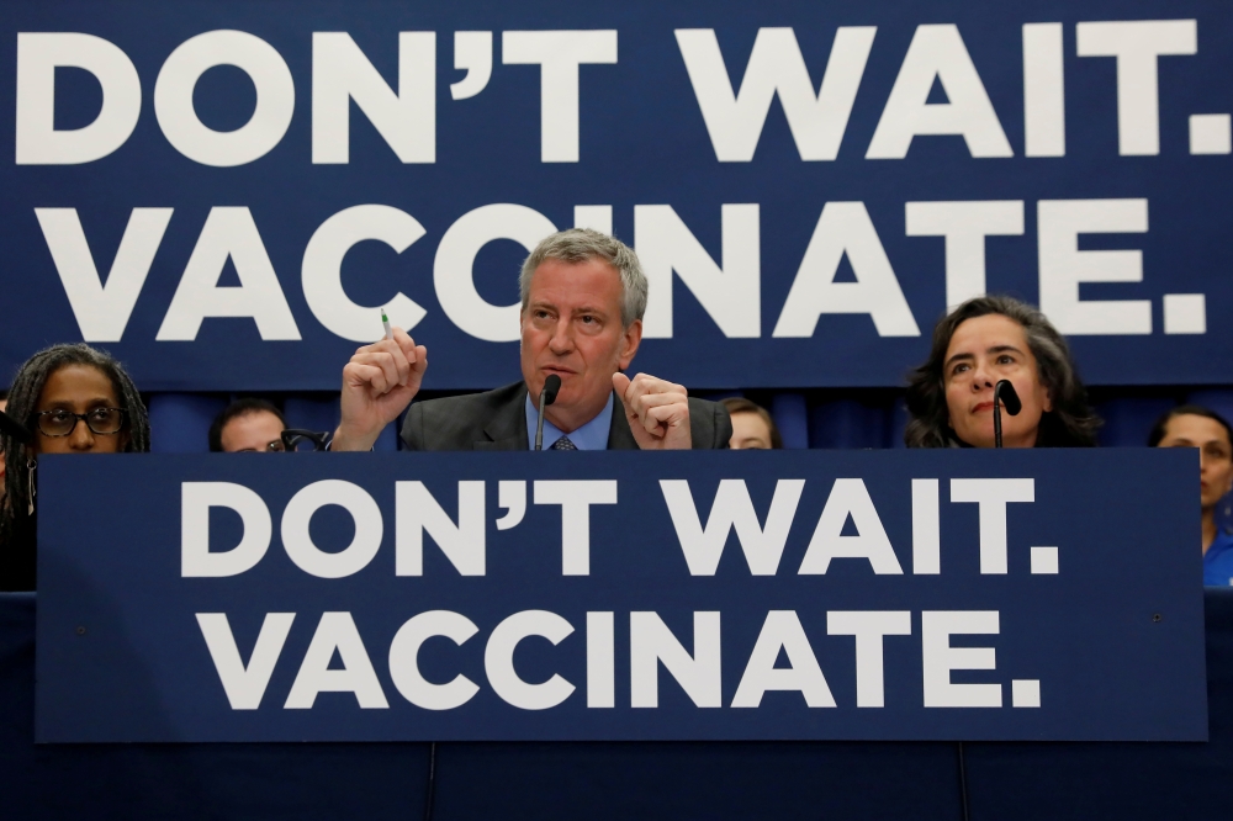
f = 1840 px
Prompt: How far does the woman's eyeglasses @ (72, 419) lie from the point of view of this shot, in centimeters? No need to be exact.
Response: 326 centimeters

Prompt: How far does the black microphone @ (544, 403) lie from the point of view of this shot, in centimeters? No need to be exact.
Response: 292 centimeters

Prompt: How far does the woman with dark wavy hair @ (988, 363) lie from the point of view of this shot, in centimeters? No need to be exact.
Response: 349 centimeters

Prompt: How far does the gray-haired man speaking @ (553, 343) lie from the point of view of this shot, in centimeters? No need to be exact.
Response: 329 centimeters

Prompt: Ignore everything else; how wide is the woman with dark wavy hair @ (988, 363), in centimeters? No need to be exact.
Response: 34 centimeters

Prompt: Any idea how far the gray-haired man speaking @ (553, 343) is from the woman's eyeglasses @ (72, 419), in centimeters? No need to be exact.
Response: 86 centimeters

